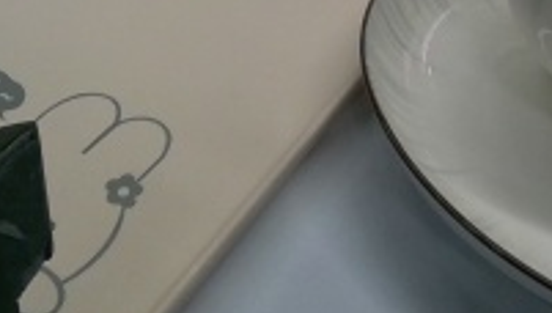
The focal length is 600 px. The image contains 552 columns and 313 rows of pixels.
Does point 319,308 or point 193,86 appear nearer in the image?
point 319,308

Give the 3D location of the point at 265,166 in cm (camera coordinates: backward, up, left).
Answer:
(-19.0, -0.3, 0.3)

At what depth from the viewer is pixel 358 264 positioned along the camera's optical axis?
0.565 ft

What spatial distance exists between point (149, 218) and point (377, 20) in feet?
0.31

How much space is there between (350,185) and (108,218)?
0.243ft

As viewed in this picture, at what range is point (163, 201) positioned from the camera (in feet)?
0.60

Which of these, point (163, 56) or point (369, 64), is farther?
point (163, 56)

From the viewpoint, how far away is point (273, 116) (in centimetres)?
20.4

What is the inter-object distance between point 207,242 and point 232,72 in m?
0.07

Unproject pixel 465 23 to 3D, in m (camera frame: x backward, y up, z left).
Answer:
(-0.221, 0.050, -0.072)

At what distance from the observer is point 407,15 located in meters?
0.21

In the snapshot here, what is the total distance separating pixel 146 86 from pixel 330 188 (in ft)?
0.25

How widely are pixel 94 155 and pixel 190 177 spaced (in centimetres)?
3.3

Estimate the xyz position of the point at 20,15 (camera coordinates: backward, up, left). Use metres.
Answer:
(-0.243, 0.058, 0.105)

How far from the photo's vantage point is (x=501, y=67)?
210 millimetres

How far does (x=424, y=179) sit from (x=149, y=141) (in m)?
0.09

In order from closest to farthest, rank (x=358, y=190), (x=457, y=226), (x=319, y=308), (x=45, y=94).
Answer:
(x=457, y=226), (x=319, y=308), (x=358, y=190), (x=45, y=94)

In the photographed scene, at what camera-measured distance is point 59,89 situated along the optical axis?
0.21 metres

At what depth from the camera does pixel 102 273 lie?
16.8 centimetres

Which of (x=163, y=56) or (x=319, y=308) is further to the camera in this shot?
(x=163, y=56)

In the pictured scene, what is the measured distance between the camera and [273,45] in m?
0.23

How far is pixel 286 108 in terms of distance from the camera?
0.21m

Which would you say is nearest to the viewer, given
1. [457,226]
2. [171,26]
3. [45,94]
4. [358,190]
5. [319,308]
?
[457,226]
